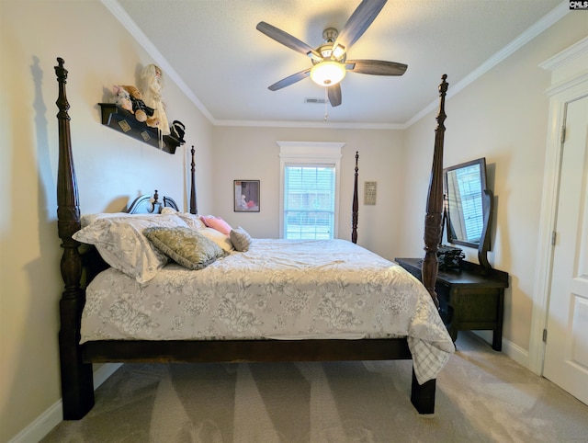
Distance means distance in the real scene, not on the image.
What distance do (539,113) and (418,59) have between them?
113cm

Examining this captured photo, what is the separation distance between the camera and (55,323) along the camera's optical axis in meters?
1.34

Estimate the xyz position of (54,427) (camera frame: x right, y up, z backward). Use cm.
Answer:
(-133, -114, -131)

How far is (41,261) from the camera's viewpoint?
1265mm

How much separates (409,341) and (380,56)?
2491 mm

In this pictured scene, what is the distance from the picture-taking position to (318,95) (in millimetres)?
3096

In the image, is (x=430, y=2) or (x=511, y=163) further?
(x=511, y=163)

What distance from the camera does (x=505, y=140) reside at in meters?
2.17

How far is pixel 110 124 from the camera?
173cm

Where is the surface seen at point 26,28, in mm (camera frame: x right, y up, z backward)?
(-1344, 966, -1186)

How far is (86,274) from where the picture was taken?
147 cm

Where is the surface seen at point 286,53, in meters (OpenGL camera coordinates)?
(-0.07, 1.59, -2.24)

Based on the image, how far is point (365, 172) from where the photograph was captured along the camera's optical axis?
13.9 ft

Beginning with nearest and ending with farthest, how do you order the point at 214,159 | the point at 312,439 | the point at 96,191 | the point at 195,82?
the point at 312,439
the point at 96,191
the point at 195,82
the point at 214,159

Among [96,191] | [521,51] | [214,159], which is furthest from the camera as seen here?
[214,159]

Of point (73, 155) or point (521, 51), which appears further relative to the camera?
point (521, 51)

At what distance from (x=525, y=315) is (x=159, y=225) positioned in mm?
2982

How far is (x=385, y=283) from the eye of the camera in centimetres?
140

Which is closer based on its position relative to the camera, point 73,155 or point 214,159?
point 73,155

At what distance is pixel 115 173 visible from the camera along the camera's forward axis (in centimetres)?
182

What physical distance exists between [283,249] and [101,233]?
1402mm

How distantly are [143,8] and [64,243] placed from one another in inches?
70.3

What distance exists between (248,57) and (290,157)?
6.39 ft
